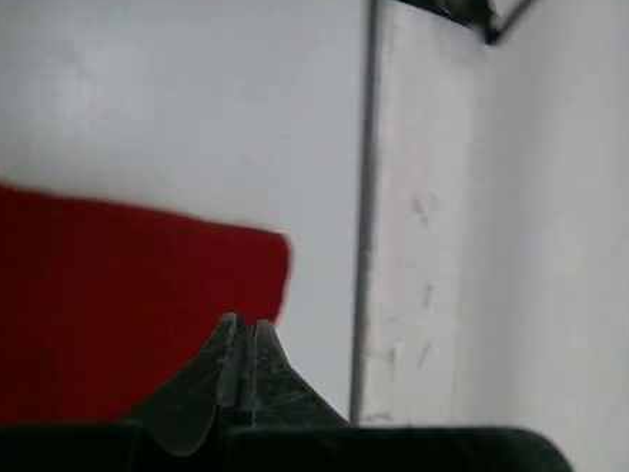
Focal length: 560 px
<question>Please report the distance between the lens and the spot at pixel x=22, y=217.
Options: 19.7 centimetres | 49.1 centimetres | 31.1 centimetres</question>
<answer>19.7 centimetres</answer>
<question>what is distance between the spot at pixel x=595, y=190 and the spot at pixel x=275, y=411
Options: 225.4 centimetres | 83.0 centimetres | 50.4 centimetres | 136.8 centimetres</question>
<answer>50.4 centimetres</answer>
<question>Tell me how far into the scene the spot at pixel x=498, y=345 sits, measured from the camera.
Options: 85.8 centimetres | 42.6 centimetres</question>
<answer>42.6 centimetres</answer>
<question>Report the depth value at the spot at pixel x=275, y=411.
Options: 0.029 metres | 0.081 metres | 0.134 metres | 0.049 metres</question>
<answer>0.081 metres</answer>
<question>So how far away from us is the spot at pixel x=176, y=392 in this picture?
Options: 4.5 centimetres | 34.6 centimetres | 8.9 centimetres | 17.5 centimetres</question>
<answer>8.9 centimetres</answer>
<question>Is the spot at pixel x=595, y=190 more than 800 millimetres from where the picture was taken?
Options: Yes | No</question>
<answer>No</answer>
